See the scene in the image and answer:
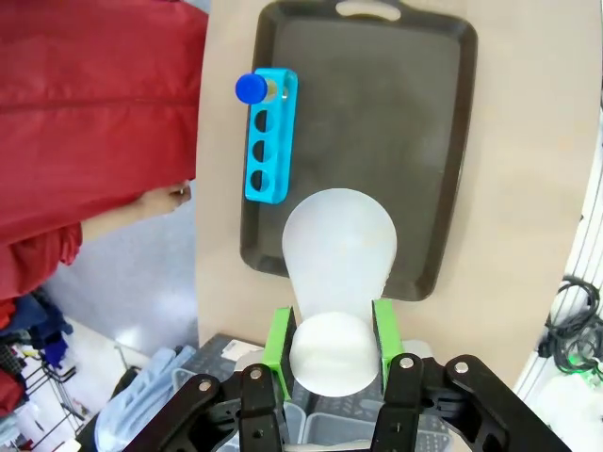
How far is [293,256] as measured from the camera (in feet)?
0.664

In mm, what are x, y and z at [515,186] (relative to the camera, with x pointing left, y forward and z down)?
(-292, 407, -61)

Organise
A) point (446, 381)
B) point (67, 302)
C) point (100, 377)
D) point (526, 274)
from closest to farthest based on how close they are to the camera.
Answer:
1. point (446, 381)
2. point (526, 274)
3. point (67, 302)
4. point (100, 377)

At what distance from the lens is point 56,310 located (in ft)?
7.401

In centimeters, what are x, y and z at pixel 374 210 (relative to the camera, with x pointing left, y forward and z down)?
(-4.7, 22.5, -1.4)

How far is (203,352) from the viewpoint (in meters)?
0.538

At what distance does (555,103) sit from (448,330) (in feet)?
1.241

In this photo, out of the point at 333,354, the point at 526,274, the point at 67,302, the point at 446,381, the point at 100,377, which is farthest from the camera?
the point at 100,377

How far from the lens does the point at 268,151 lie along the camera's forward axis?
0.418 m

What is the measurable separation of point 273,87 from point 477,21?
0.289 meters

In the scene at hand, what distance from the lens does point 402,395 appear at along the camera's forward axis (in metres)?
0.089

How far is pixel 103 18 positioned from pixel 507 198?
597 millimetres

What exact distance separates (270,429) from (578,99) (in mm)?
530

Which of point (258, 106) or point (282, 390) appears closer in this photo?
point (282, 390)

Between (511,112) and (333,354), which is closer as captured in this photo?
(333,354)

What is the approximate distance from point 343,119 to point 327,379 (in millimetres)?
377

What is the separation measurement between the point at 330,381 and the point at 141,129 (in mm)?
449

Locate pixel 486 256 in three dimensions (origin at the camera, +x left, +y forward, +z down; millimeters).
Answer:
(-264, 445, 36)

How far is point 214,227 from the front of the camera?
0.538 meters

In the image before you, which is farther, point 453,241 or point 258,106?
point 453,241

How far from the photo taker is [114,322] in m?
2.055

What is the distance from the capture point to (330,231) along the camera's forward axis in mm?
204

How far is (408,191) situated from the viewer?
0.444 metres
